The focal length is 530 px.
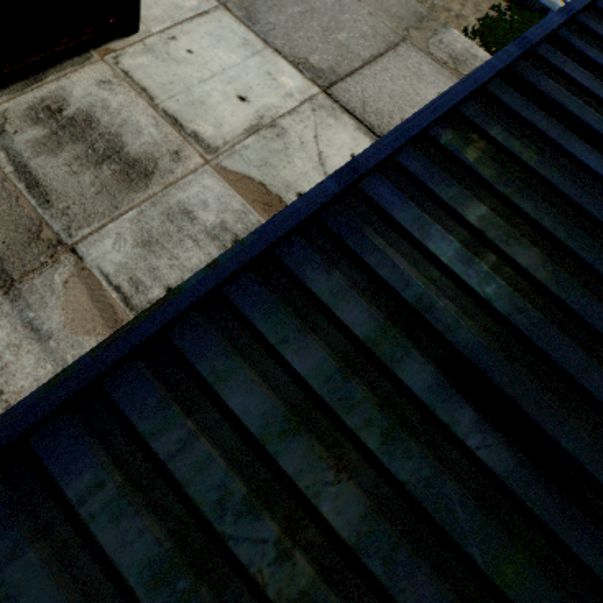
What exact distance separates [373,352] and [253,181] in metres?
4.22

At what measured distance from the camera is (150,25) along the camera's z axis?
6610mm

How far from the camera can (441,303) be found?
2.41m

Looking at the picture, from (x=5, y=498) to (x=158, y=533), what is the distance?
499mm

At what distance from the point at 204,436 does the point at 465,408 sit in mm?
1031

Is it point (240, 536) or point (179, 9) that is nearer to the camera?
point (240, 536)

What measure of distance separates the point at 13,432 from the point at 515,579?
68.3 inches

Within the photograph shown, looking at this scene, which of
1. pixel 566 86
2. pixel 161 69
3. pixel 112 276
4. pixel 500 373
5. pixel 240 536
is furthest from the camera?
pixel 161 69

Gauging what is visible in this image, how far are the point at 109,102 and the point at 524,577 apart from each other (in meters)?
5.94

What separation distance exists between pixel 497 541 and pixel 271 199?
14.9 ft

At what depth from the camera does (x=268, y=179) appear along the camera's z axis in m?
6.08

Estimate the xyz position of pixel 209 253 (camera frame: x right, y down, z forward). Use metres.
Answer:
(-0.99, -0.52, 5.46)

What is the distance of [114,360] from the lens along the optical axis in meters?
1.77

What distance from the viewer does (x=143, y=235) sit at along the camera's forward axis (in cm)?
531

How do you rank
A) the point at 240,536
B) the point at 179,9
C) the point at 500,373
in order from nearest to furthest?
the point at 240,536 → the point at 500,373 → the point at 179,9

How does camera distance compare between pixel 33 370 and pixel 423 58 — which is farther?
pixel 423 58

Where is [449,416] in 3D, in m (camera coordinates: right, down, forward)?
(0.55, 0.43, 2.19)

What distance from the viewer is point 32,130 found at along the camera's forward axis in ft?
17.8

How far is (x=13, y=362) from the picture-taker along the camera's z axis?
4.43 metres

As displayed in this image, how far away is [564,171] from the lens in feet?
9.84

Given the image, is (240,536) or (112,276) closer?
(240,536)

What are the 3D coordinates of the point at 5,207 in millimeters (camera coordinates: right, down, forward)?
(-3055, -964, 4971)

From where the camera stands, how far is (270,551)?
5.90 ft
